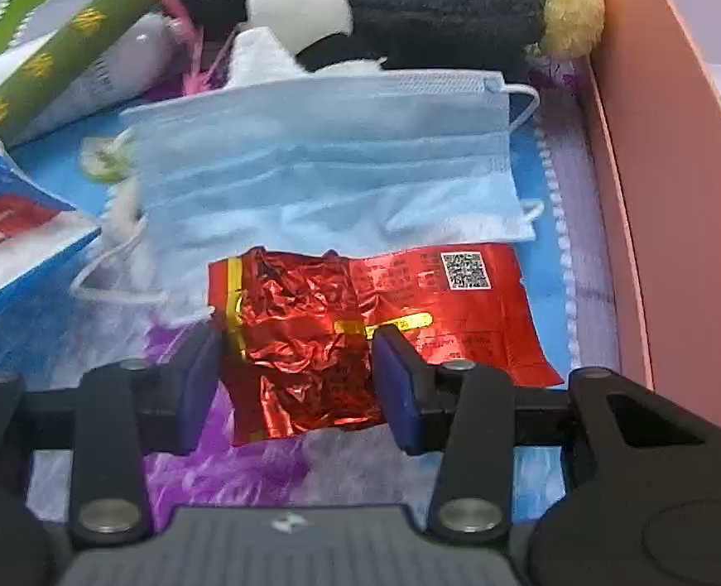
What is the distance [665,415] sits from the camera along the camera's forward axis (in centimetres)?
8.1

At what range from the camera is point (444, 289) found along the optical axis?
173 mm

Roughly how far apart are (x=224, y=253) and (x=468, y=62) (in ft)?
0.485

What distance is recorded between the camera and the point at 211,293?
0.154 m

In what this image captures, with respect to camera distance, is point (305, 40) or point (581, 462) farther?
point (305, 40)

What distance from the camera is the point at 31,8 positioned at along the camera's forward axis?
1.354ft

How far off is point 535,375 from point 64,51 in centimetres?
28.3

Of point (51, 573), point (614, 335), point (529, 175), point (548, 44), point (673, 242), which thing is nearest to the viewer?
point (51, 573)

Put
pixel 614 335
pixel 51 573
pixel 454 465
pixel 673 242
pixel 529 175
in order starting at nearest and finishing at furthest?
pixel 51 573, pixel 454 465, pixel 673 242, pixel 614 335, pixel 529 175

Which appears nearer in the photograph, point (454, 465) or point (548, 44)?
point (454, 465)

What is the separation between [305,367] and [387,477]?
93 mm

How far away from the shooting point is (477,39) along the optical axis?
0.273 m

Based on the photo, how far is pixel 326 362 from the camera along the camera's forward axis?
15.0 cm

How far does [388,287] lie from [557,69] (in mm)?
256

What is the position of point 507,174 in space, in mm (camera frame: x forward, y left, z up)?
(285, -71, 55)

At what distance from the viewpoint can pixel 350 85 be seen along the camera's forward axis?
0.840ft

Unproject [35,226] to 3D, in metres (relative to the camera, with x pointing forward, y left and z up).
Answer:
(0.193, 0.113, 0.021)

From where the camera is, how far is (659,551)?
5.4 cm

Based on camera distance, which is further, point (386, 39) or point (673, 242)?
point (386, 39)

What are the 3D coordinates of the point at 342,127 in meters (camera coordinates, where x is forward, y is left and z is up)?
(0.263, 0.008, 0.072)

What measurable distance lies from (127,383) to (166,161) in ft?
0.562

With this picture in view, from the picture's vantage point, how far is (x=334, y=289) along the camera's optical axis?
0.160 metres

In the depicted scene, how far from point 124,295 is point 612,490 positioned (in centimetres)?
25.2
